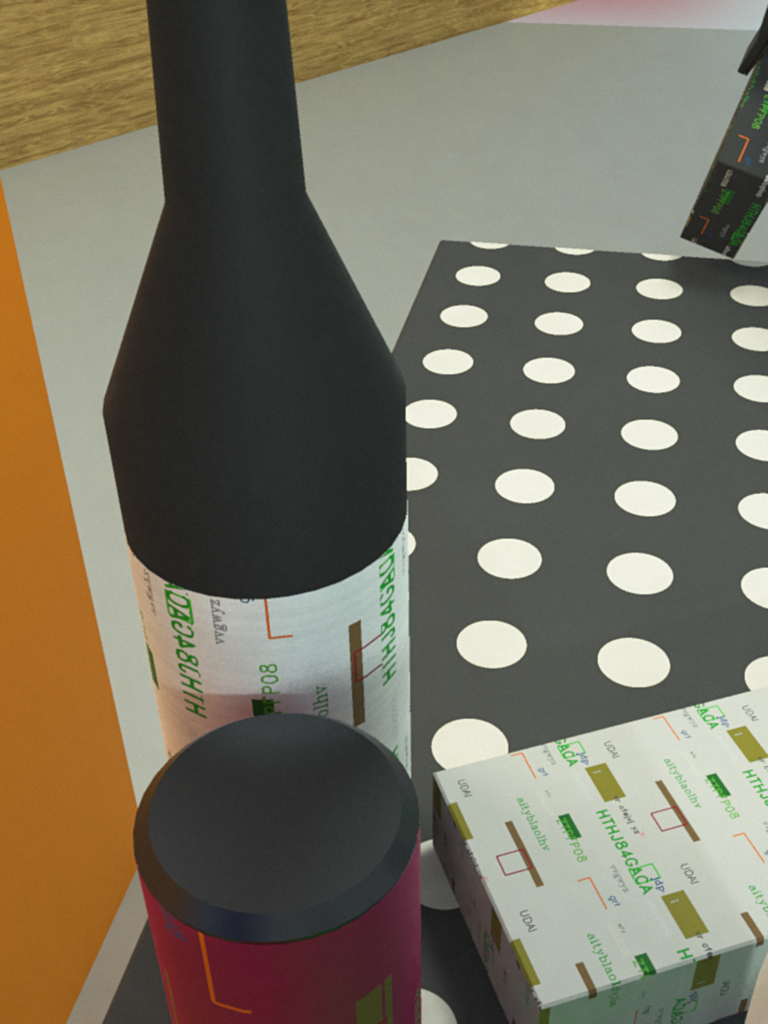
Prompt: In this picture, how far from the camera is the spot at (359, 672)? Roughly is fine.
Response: The depth is 319 millimeters.

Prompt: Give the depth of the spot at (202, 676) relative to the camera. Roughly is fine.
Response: It's roughly 312 millimeters from the lens.

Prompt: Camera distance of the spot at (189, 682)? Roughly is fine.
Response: Close to 317 millimeters.

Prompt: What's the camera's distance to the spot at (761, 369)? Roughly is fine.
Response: 676 millimeters.

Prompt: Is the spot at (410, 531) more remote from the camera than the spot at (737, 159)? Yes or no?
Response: no

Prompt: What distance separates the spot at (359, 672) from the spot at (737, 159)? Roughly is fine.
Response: The distance is about 499 millimeters.

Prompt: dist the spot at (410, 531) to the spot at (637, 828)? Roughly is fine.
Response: Straight line: 219 millimeters.

